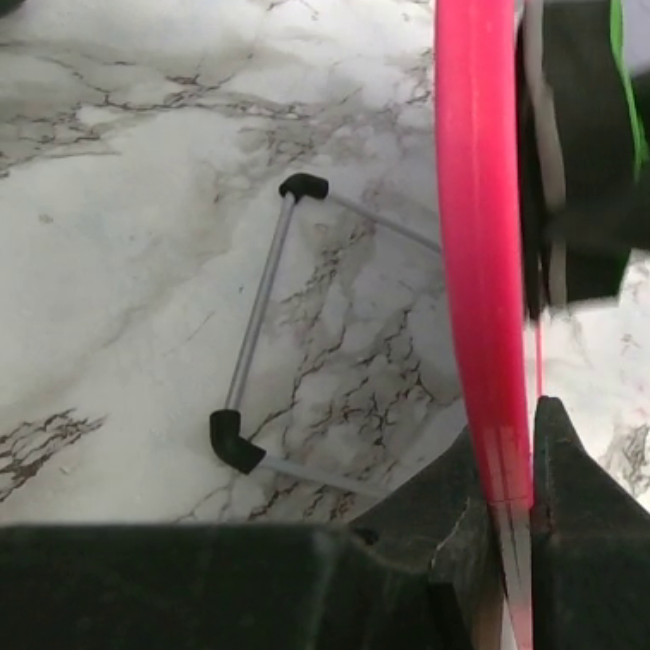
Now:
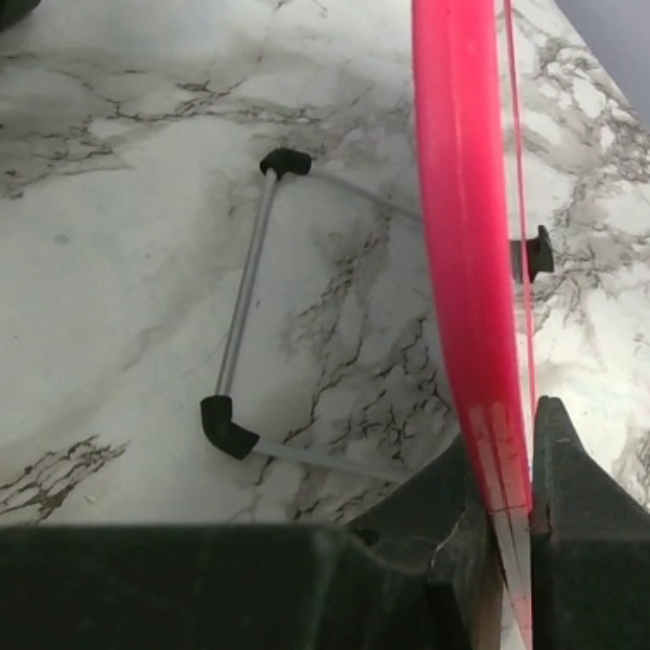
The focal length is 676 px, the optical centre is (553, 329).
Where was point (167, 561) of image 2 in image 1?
on the gripper
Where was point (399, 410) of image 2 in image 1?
[382, 397]
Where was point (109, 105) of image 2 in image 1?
[98, 94]
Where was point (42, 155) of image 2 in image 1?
[29, 138]
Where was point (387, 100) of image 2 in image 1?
[376, 101]
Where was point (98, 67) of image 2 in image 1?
[89, 58]
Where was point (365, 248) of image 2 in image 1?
[351, 240]
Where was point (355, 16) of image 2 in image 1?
[346, 20]
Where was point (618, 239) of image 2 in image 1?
hidden
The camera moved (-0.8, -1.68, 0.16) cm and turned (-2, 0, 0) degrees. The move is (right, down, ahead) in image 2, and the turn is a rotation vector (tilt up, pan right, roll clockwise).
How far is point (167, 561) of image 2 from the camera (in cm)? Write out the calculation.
Same point in image 1: it moves with the camera, so can't triangulate
Depth by eye ≈ 3.5 cm
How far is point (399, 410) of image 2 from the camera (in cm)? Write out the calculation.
Same point in image 1: (382, 397)
Lens distortion: small
Corrected for the turn = (382, 397) rotated by (2, 0, 0) degrees = (382, 373)
Disparity in y = 373 - 410 = -37 px
Pixels from centre = 373 - 329 = 44 px
Depth = (focal length · move down - pixels from centre · move ahead) / disparity = (676 · (-1.68) - 44 · 0.16) / (-37) = (-1135.68 - 7.04) / (-37) = -1142.72 / (-37) = 30.9 cm
